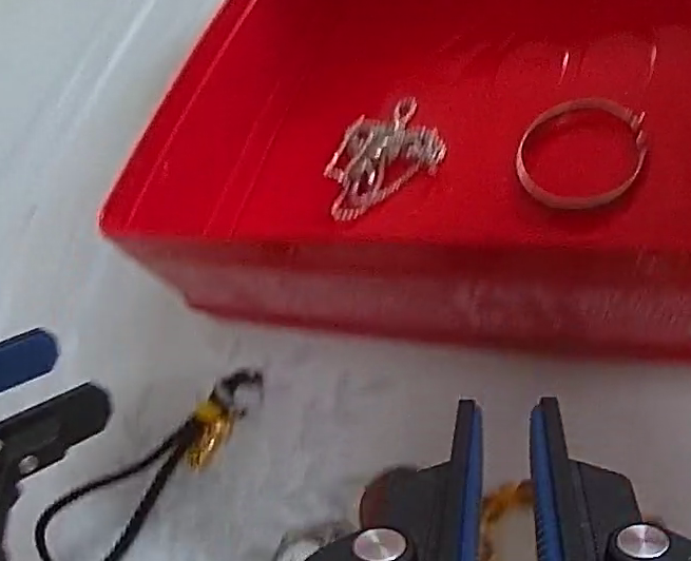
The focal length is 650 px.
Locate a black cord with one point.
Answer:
(112, 514)

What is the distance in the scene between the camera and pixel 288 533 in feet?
0.703

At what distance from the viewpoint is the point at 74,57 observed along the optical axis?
0.568 m

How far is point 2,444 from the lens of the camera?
0.177 meters

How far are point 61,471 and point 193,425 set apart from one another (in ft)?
0.324

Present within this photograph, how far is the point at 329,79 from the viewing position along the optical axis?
0.327 m

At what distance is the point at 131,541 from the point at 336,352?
123 mm

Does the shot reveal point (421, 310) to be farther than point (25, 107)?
No

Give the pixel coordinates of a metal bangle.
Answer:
(581,156)

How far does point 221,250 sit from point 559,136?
13.3cm

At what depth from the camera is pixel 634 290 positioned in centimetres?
14.2

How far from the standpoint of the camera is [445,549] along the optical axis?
0.266ft

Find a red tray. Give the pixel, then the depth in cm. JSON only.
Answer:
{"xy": [479, 273], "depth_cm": 16.1}

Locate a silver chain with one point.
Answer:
(386, 156)

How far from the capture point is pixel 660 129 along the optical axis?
21.5 cm

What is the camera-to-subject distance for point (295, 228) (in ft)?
0.924

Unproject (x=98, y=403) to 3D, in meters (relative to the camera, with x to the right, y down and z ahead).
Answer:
(-0.086, 0.041, 0.208)

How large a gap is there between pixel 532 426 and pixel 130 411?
224 mm

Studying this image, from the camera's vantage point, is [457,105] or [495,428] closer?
[495,428]

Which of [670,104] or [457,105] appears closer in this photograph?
[670,104]

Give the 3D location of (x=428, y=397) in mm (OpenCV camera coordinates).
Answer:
(27, 39, 212)
